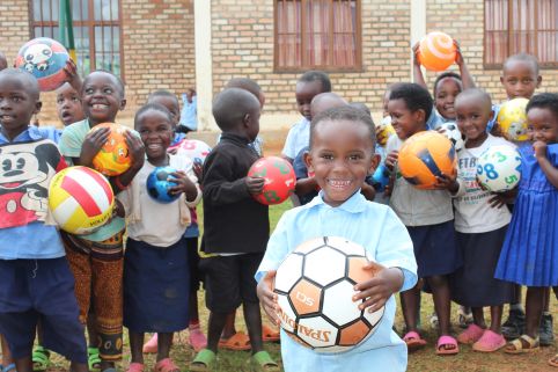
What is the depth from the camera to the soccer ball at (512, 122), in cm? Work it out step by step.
Opposite edges: (514, 98), (514, 142)
Physical size parallel to the image plane ≈ 25.2 cm
Size in the image = 142 - 98 = 44 px
Focal length ≈ 760 px
Distance from the camera = focal length * physical size / size in the image = 760 * 25.2 / 44 = 435.3 cm
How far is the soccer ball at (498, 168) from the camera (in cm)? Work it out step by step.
Opposite edges: (498, 144), (498, 192)
Physical size parallel to the image plane ≈ 26.3 cm
Size in the image = 192 - 144 = 48 px
Distance from the camera = focal length * physical size / size in the image = 760 * 26.3 / 48 = 416.4 cm
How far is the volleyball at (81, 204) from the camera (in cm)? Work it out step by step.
Opposite edges: (81, 165), (81, 234)
Physical size parallel to the image plane ≈ 31.0 cm
Size in the image = 234 - 165 = 69 px
Distance from the camera = focal length * physical size / size in the image = 760 * 31.0 / 69 = 341.4 cm
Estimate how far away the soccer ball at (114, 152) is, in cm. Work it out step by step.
Opposite edges: (111, 122), (111, 176)
Physical size parallel to the image plane ≈ 25.9 cm
Size in the image = 176 - 122 = 54 px
Distance from the camera = focal length * physical size / size in the image = 760 * 25.9 / 54 = 364.5 cm
